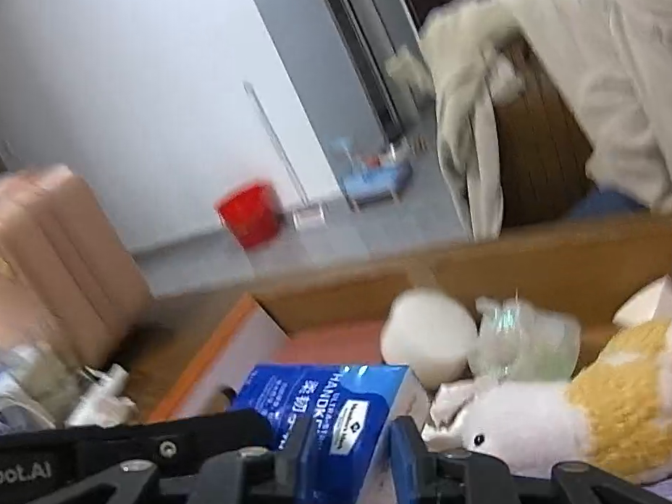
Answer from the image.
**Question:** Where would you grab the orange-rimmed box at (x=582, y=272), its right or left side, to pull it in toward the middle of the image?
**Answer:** Left.

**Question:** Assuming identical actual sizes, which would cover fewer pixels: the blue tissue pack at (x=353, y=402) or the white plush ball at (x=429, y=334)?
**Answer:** The white plush ball.

